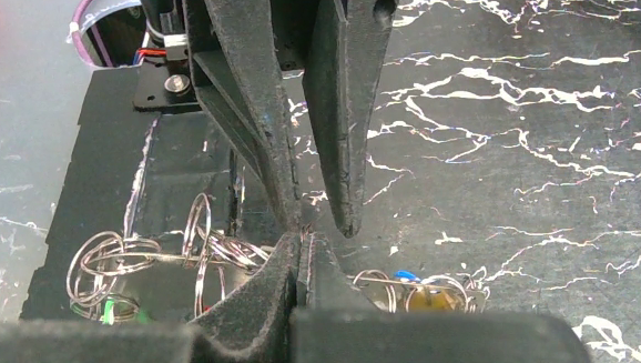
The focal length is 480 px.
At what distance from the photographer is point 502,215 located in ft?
1.014

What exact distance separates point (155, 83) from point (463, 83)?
0.817ft

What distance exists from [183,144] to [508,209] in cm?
23.5

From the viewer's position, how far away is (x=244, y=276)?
296 millimetres

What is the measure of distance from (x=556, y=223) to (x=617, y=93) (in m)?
0.141

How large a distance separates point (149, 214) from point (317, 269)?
244mm

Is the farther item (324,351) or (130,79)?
(130,79)

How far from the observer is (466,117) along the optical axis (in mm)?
362

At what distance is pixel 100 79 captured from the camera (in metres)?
0.406

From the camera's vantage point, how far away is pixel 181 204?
1.080 feet

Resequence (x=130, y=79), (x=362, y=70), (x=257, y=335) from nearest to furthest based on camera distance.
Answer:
(x=257, y=335) < (x=362, y=70) < (x=130, y=79)

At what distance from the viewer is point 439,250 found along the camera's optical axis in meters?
0.297

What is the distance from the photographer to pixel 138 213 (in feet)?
1.066

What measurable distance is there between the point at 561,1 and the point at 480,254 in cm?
28.8

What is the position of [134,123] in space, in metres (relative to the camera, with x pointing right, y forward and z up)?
(-0.144, 0.374, 0.044)

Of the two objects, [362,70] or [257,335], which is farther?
[362,70]

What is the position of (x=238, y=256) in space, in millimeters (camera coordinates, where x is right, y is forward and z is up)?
(-51, 302, -47)

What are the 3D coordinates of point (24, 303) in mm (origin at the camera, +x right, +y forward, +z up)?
(-178, 289, -74)

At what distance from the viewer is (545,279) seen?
0.281 m

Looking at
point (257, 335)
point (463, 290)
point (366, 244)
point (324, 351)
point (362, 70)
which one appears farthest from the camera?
point (366, 244)

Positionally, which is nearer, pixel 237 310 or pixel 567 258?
pixel 237 310

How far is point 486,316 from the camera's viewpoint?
34mm

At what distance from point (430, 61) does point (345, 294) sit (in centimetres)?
34.3
